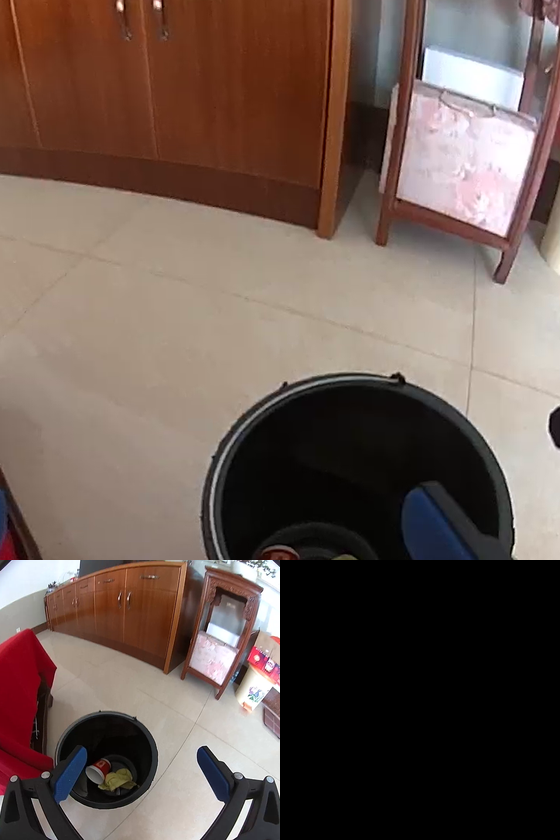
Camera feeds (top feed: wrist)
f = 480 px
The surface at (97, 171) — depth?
roughly 113.3 cm
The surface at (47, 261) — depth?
roughly 91.0 cm
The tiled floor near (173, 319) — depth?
roughly 79.3 cm
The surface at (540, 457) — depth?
roughly 62.0 cm
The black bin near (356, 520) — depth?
roughly 49.7 cm
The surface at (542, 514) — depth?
roughly 54.2 cm
